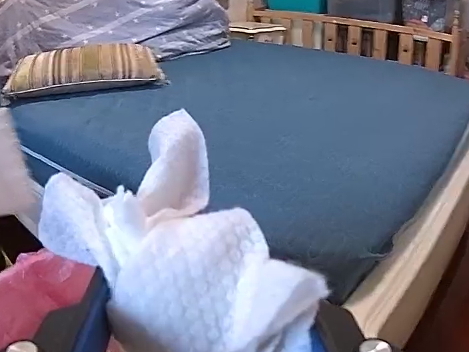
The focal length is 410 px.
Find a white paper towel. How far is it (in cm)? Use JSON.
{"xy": [204, 309], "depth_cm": 9.9}
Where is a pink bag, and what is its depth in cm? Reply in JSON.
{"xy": [8, 306], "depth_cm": 27.1}
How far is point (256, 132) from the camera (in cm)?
97.6
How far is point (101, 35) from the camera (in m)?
1.73
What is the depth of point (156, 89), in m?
1.36
